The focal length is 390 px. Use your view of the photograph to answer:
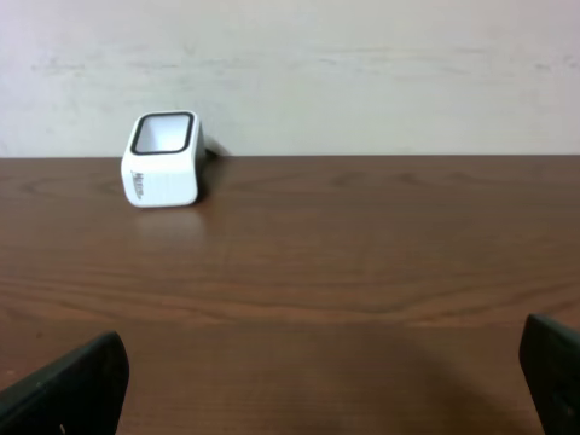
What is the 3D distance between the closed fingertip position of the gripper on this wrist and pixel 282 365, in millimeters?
208

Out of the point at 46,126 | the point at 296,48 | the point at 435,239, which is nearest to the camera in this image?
the point at 435,239

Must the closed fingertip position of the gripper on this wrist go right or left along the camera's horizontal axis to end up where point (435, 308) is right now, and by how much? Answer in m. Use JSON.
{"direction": "right", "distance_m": 0.118}

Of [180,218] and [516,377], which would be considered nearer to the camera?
[516,377]

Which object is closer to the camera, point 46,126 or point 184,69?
point 184,69

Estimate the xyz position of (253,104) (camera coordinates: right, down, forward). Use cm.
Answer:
(-5.3, -16.6, 58.0)

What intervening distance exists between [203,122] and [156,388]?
0.419 metres

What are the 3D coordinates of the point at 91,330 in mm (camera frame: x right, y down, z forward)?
(-162, 92, 329)

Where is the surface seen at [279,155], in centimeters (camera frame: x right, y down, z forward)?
(-1.5, -9.8, 61.8)

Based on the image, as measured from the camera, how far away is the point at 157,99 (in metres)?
0.594

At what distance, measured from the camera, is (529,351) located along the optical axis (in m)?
0.089

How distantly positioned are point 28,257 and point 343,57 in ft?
1.464

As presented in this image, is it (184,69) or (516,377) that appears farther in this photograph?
(184,69)

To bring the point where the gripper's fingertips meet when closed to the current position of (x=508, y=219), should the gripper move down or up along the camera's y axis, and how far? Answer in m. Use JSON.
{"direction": "up", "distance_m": 0.032}

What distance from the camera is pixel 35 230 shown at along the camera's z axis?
1.531 ft

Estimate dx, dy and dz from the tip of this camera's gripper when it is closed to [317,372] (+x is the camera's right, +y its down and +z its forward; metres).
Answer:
(0.014, 0.077, 0.185)

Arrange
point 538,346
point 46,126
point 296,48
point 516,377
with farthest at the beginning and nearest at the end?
point 46,126, point 296,48, point 516,377, point 538,346

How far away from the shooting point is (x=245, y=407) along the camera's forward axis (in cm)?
26.2

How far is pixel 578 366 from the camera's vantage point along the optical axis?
2.83 inches

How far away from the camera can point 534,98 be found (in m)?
0.533

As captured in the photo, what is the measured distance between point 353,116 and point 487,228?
0.255 metres

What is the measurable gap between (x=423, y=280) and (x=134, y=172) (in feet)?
1.113

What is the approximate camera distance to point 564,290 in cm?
33.3

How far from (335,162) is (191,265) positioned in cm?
28.3

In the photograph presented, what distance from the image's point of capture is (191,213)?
0.481m

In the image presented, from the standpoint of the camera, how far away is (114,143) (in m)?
0.642

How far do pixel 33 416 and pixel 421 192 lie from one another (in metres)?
0.481
